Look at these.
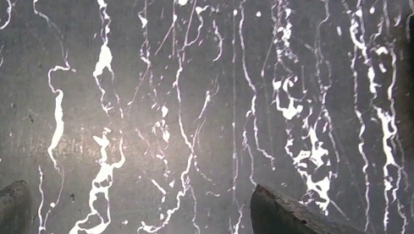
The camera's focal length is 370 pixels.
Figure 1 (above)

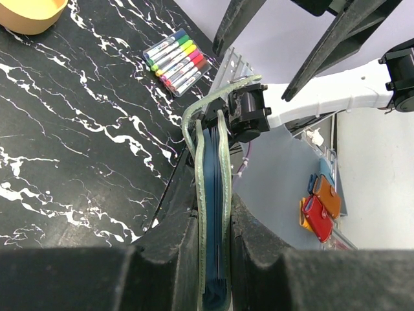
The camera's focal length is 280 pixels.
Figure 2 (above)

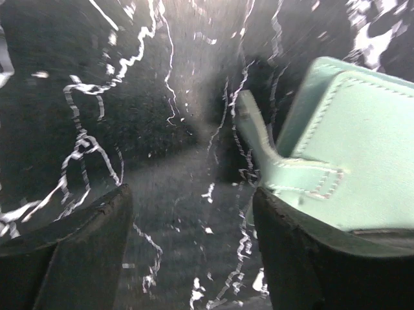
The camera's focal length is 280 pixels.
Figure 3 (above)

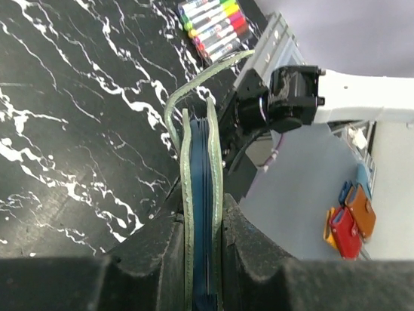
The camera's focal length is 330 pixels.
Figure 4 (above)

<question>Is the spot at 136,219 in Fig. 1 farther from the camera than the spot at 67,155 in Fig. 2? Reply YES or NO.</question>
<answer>NO.</answer>
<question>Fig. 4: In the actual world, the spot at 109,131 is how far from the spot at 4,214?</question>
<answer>143 mm.</answer>
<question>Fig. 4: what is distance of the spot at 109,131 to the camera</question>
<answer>395 mm.</answer>
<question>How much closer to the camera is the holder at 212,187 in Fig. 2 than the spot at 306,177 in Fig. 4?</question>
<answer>587 mm.</answer>
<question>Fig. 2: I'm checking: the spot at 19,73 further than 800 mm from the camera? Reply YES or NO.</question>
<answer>NO.</answer>
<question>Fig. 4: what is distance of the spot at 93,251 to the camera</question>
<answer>362 mm.</answer>
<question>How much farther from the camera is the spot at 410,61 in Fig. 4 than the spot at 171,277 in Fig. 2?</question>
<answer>622 mm.</answer>
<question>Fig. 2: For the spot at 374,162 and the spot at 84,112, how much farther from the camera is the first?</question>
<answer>2058 mm.</answer>
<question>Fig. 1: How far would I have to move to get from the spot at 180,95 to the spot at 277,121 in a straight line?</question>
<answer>105 mm.</answer>
